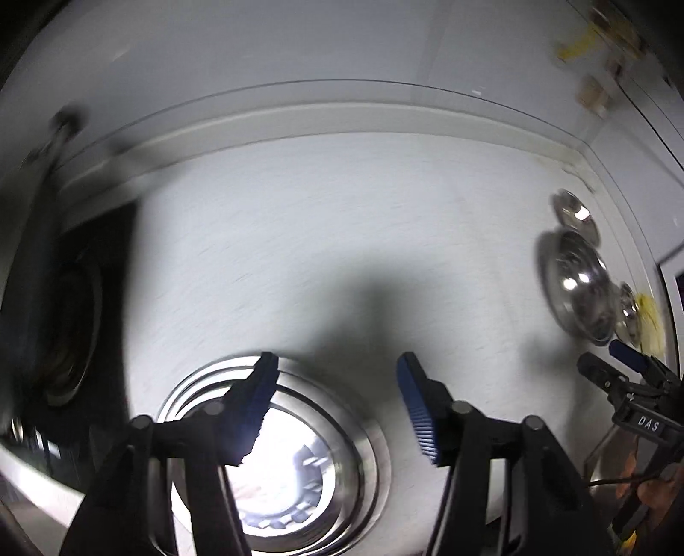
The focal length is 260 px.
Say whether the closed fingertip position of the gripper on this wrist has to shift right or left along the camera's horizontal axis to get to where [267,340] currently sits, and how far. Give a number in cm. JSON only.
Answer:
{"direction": "left", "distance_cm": 7.5}

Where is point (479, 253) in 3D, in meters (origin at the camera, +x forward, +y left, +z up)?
(0.318, -0.185, 0.051)

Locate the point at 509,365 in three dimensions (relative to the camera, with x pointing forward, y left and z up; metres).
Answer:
(0.269, -0.208, -0.090)

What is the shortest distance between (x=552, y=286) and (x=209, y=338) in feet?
1.49

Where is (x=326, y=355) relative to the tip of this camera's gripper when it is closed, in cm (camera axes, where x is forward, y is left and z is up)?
(12.4, 1.4, -2.7)

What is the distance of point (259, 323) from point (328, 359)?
0.263 feet

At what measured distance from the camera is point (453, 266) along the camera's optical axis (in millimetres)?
305

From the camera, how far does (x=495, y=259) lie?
318 mm

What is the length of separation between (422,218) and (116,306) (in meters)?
0.43

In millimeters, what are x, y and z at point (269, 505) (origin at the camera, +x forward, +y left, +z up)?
(188, 70, -208)

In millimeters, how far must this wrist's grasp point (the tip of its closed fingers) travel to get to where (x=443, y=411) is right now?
60

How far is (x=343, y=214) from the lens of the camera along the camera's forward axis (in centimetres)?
32.2

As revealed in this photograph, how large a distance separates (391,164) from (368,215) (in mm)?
110

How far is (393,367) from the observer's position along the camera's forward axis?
0.26m

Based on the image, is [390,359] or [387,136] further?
[387,136]

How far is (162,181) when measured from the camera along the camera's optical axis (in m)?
0.33

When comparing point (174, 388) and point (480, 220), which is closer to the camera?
point (174, 388)

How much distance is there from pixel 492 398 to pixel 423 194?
11.27 inches

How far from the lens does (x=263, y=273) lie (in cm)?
28.5

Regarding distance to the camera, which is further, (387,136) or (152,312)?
(387,136)

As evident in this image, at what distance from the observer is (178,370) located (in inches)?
9.39

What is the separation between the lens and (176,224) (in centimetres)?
29.9

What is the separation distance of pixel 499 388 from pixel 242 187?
0.42 metres

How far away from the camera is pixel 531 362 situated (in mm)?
271

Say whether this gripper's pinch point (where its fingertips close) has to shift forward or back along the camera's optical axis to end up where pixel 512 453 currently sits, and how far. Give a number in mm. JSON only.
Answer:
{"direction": "back", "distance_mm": 65}
